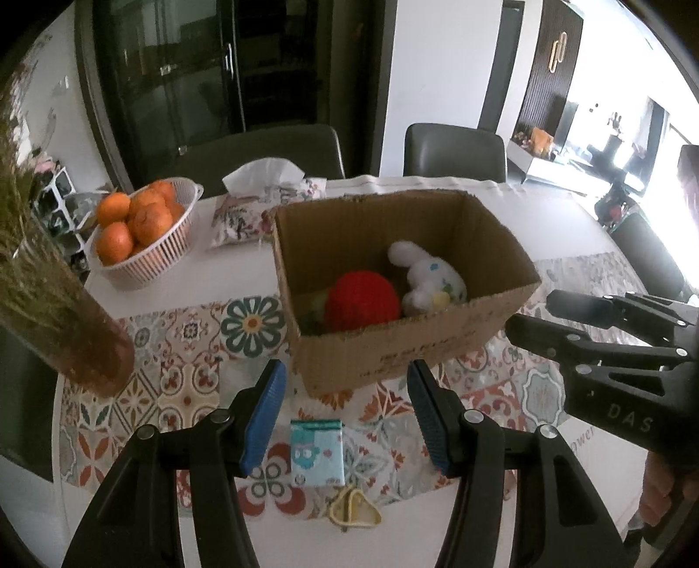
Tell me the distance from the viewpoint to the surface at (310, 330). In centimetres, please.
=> 33 centimetres.
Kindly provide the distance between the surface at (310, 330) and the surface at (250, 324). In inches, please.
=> 3 inches.
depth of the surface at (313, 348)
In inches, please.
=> 7 inches.
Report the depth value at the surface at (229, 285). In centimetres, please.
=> 37 centimetres.
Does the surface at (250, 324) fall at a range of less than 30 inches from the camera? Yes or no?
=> Yes.
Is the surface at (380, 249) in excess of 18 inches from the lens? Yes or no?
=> No.
